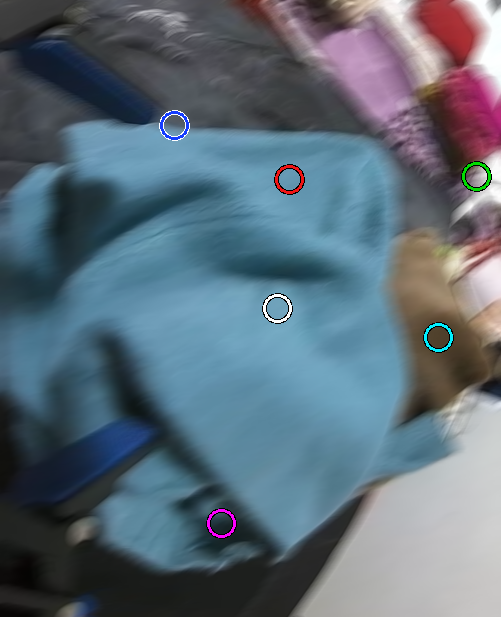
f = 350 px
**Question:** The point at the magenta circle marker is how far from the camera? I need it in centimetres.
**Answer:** 17.8 centimeters

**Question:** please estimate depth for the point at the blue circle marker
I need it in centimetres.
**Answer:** 25.9 centimeters

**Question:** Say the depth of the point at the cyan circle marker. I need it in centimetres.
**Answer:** 25.7 centimeters

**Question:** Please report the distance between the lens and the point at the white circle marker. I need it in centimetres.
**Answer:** 15.0 centimeters

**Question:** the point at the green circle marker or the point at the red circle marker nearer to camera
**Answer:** the point at the red circle marker

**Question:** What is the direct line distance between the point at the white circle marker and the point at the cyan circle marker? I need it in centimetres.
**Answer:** 17.7 centimeters

